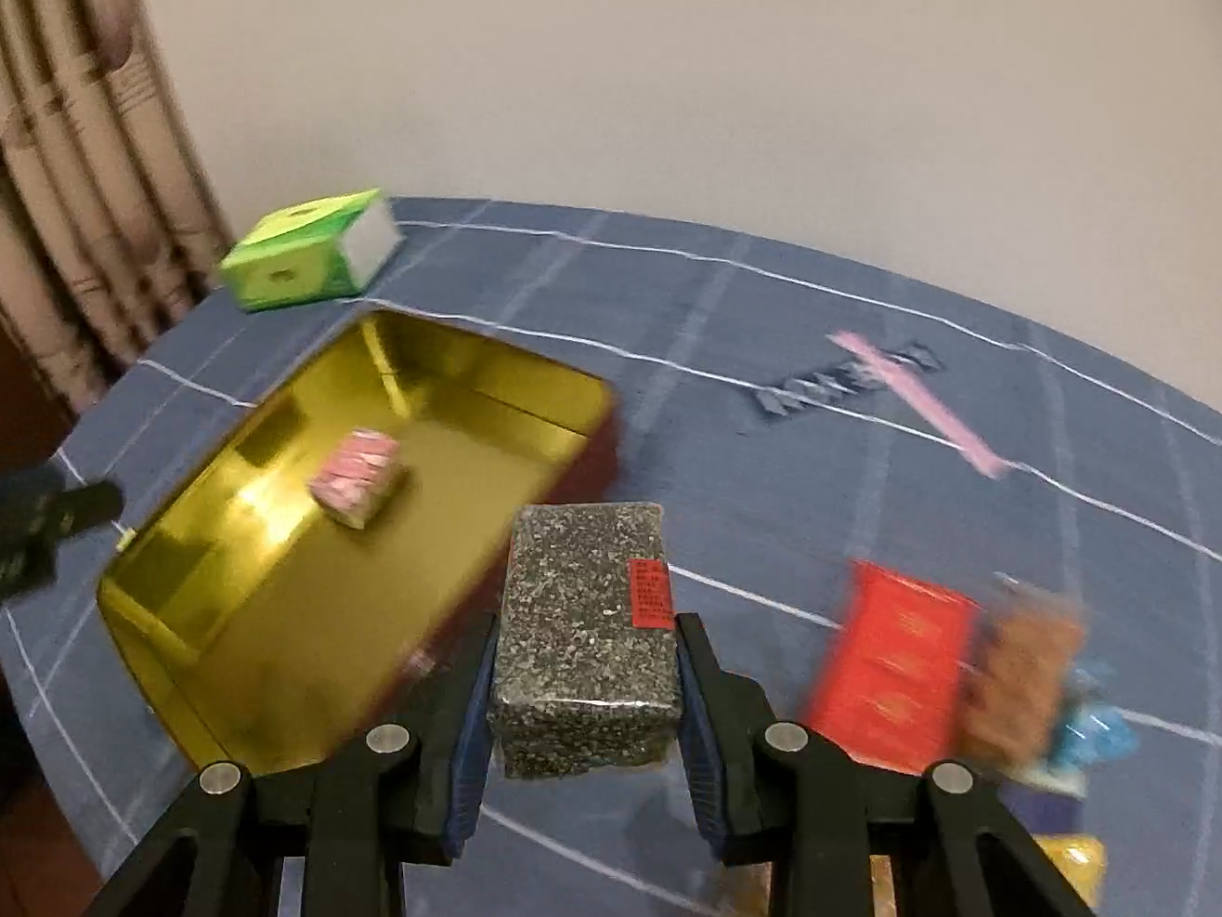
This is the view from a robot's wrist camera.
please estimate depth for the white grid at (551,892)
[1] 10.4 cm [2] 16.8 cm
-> [2] 16.8 cm
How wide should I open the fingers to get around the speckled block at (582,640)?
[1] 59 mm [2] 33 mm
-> [2] 33 mm
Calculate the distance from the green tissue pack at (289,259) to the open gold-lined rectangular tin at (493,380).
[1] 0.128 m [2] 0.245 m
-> [2] 0.245 m
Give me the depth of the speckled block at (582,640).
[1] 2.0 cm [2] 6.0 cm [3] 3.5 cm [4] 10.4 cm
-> [4] 10.4 cm
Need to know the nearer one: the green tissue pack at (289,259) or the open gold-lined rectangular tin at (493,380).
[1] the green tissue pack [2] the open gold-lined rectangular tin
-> [2] the open gold-lined rectangular tin
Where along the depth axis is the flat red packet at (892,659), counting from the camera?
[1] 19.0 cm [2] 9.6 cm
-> [1] 19.0 cm
